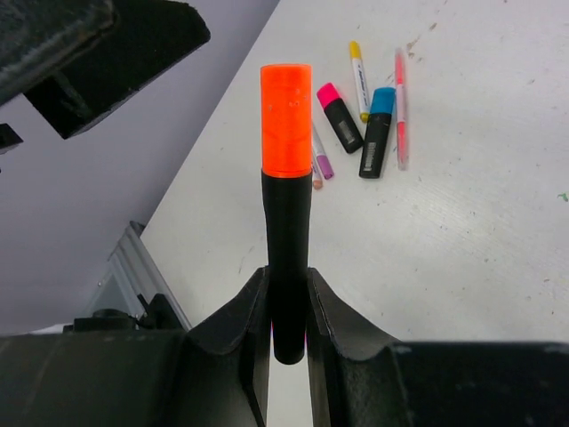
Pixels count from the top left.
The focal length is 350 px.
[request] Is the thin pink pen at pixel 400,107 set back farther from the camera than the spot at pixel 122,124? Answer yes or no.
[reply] No
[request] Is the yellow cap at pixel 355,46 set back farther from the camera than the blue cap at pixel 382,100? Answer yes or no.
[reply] Yes
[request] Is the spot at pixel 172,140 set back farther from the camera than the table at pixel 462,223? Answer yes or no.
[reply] Yes
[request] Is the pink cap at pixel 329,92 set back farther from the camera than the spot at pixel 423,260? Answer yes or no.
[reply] Yes
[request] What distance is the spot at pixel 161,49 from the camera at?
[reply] About 0.130 meters
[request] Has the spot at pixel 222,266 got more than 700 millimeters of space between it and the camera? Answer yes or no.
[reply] No
